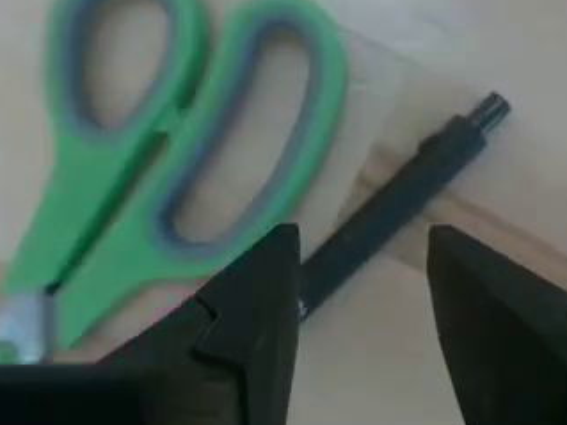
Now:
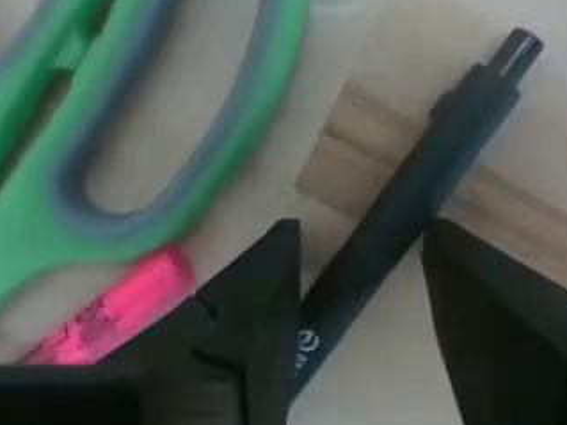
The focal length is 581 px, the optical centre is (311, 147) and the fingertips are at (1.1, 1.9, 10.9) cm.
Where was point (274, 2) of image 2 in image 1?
[319, 81]
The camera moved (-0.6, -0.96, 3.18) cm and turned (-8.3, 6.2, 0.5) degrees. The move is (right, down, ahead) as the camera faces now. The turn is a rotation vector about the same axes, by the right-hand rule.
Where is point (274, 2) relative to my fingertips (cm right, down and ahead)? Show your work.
Same point in image 1: (319, 81)
Lens distortion: small
With the camera's turn undone = (319, 81) rotated by (8.3, -6.2, -0.5) degrees = (254, -7)
Shift in x = 254 - 274 = -20 px
Pixels from centre = 254 - 311 = -57 px
Depth = (focal length * move right - pixels from centre * move ahead) / shift = (581 * (-0.6) - (-57) * 3.18) / (-20) = (-348.6 - (-181.26)) / (-20) = -167.34 / (-20) = 8.4 cm
Right of the camera = (x - centre x) * depth / focal length = (274 - 311) * 8.4 / 581 = -0.5 cm
Down from the camera = (y - centre y) * depth / focal length = (2 - 147) * 8.4 / 581 = -2.1 cm
Offset = (right, down, depth) - fingertips = (-0.5, -2.1, 8.4) - (1.1, 1.9, 10.9) = (-1.6, -4.0, -2.5) cm
Is that point where the fingertips would close? no
